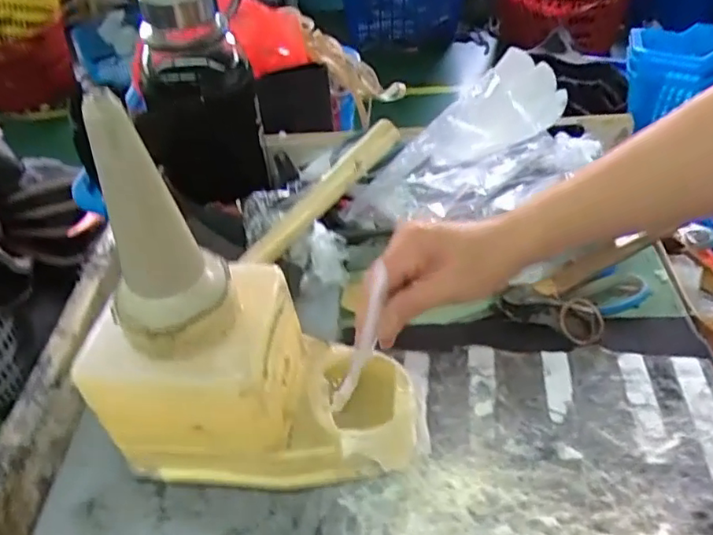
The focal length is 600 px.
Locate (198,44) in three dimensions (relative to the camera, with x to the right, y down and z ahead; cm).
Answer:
(-13.3, -18.8, 50.6)

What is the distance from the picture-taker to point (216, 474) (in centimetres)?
41.0

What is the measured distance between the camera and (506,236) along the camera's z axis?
1.230 ft

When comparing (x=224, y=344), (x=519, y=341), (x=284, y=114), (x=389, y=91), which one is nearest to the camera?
(x=224, y=344)

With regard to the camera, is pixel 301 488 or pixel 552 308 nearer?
pixel 301 488

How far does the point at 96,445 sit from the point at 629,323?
44.0 centimetres

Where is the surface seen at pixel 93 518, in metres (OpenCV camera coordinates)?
(-0.182, 0.173, 0.413)

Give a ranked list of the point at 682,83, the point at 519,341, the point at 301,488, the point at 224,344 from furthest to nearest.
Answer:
the point at 682,83, the point at 519,341, the point at 301,488, the point at 224,344

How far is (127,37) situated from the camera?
8.626 ft

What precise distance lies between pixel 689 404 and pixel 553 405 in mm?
98

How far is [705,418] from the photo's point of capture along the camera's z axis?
433mm

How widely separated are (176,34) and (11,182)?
97.6 cm

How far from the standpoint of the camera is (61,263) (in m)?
1.308

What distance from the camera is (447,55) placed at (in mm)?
2536

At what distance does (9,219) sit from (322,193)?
1.019 meters

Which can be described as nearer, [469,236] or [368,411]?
[469,236]

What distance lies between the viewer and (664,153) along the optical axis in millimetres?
359

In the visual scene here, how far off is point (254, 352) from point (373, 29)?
7.879ft

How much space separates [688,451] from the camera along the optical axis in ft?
1.359

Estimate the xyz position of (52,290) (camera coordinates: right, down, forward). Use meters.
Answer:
(-0.661, 0.050, 1.300)

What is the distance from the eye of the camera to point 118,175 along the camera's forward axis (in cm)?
29.0

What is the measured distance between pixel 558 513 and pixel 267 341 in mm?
218
